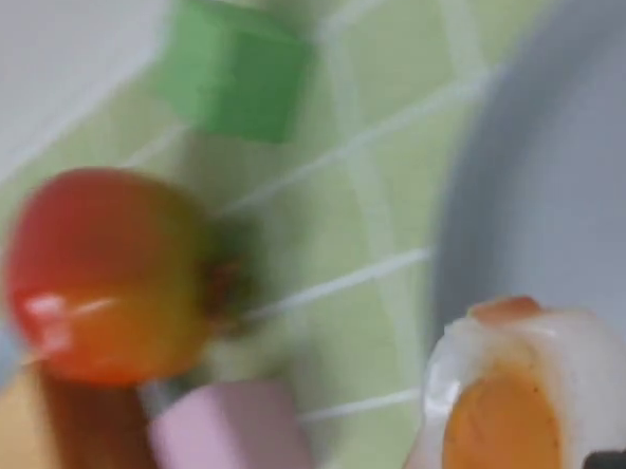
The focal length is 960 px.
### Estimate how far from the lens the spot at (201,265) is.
Its depth is about 0.316 metres.

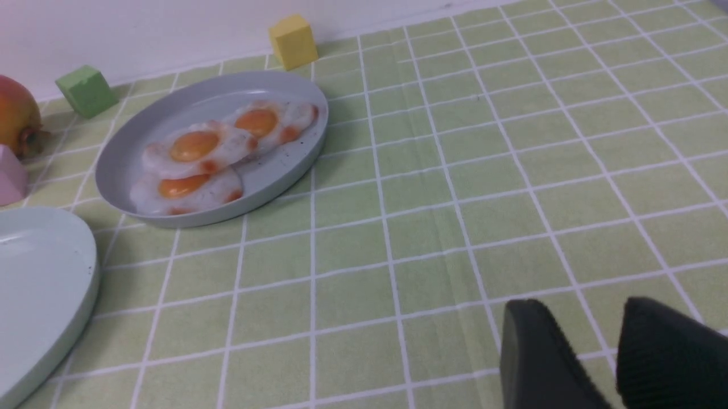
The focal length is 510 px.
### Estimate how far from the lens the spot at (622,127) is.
Its depth is about 0.359 metres.

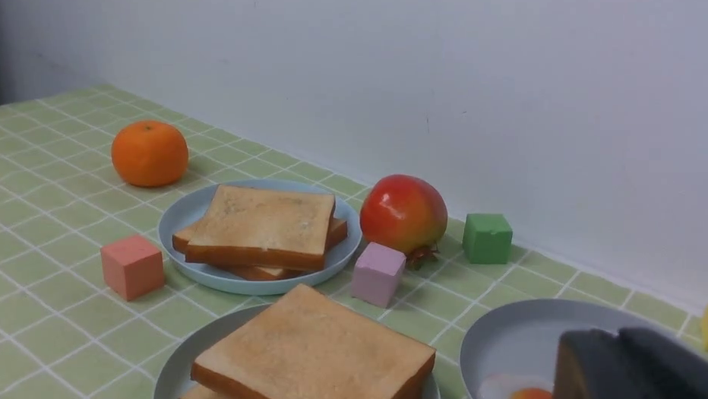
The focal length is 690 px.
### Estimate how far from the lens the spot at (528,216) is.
Its depth is about 0.664 metres.

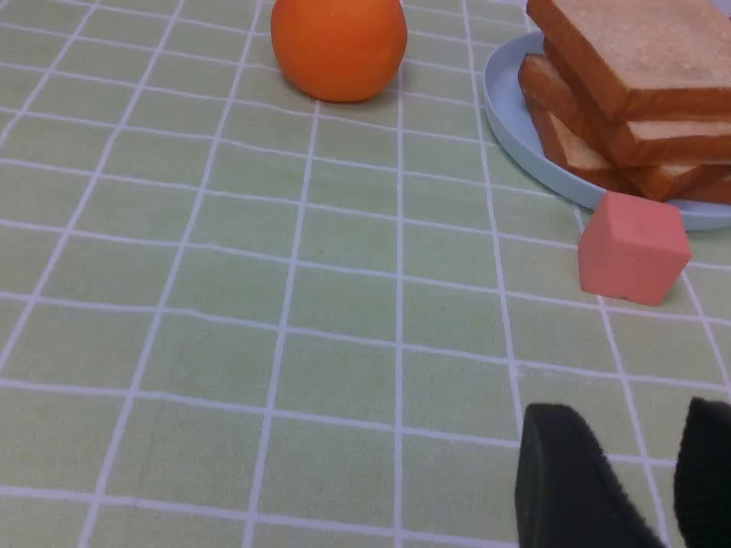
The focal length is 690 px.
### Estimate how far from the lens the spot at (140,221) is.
Its depth is about 0.306 metres.

